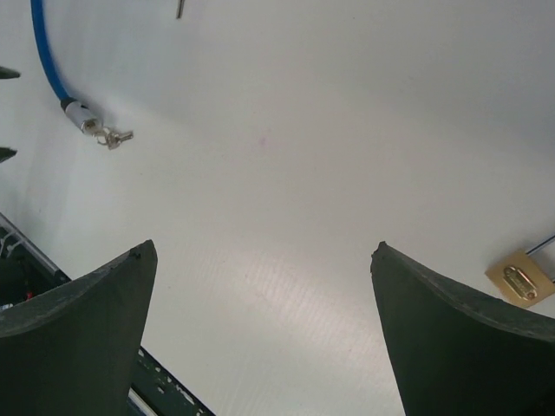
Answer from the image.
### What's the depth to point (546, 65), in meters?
0.230

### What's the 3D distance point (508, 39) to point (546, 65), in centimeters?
2.8

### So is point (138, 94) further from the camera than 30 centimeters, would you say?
Yes.

